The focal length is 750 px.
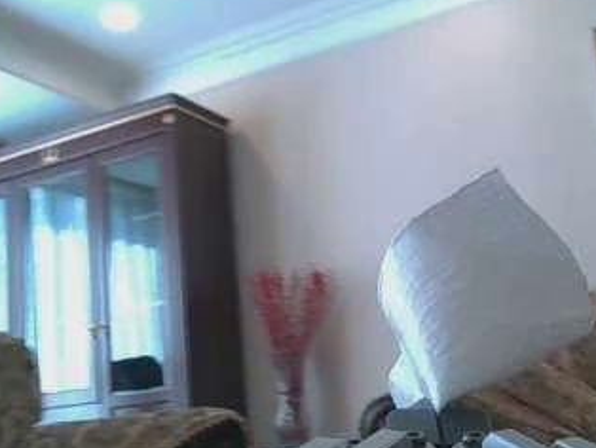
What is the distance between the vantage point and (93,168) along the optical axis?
3.547 m

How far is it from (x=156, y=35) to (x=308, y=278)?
1.436m

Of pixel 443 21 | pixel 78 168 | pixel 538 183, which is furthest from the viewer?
pixel 78 168

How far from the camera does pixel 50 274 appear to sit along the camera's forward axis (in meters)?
3.667

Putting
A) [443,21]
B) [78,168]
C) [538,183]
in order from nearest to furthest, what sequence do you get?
[538,183] → [443,21] → [78,168]

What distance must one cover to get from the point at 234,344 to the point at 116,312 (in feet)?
1.742

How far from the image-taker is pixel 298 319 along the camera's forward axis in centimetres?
318.4

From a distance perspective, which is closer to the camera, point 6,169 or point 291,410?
point 291,410

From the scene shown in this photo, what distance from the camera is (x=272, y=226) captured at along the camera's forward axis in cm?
347.8

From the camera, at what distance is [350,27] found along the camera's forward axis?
11.316ft

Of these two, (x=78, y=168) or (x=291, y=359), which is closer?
(x=291, y=359)

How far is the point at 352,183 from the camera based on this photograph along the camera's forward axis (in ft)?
10.820

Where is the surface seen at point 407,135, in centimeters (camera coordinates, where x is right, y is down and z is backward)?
(47.6, -38.1, -319.9)

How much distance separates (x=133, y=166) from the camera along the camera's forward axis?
11.282ft

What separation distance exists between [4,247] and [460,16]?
2.404 meters

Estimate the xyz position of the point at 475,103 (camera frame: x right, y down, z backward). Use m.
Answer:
(0.743, -0.504, -3.057)

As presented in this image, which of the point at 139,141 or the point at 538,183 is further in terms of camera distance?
the point at 139,141

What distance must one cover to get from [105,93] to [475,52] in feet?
6.557

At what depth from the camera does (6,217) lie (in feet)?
12.453

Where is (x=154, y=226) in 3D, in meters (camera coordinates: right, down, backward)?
(-0.614, 0.016, -3.351)

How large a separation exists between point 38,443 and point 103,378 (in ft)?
4.400

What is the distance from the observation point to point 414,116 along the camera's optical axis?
319.4 cm

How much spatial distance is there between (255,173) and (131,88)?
0.959 meters
